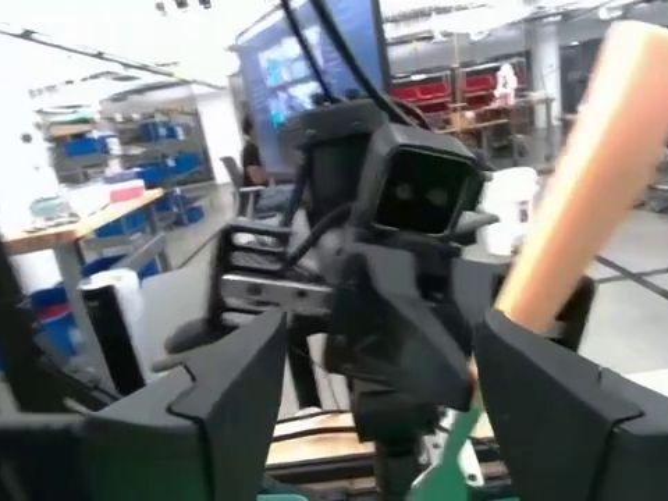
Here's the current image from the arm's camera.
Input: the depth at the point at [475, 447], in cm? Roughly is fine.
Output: 53 centimetres
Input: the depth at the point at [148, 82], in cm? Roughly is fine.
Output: 465 centimetres
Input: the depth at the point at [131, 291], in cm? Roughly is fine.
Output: 118 centimetres
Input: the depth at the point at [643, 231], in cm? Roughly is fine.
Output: 335 centimetres
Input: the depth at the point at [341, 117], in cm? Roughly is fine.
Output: 28 centimetres
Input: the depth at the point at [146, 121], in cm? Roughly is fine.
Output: 468 centimetres
